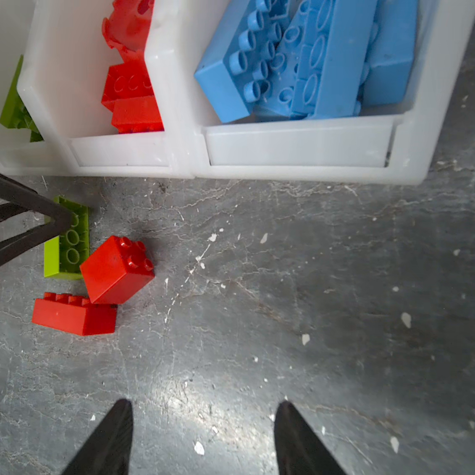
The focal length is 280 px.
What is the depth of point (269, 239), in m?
0.181
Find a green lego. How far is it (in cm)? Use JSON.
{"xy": [69, 247], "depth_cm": 24.0}
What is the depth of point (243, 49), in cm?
14.6
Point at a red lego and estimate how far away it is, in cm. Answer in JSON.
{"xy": [116, 270], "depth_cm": 19.6}
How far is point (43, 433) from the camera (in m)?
0.251
